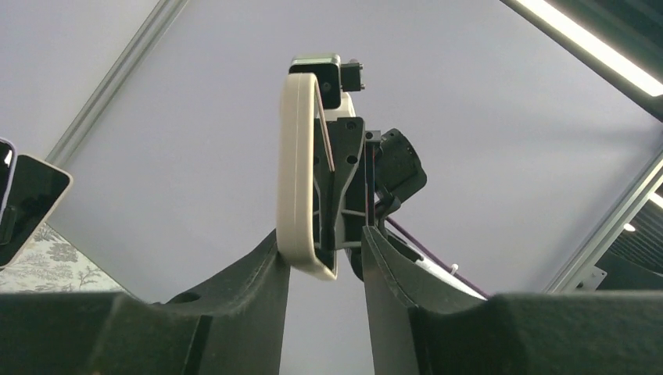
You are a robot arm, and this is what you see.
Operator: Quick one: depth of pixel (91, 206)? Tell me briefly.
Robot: Depth: 759 mm.
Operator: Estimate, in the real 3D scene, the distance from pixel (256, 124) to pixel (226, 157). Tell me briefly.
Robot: Straight line: 99 mm.
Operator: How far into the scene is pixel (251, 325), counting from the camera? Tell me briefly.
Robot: 77 mm or so.
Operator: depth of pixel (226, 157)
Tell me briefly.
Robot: 747 mm from the camera.
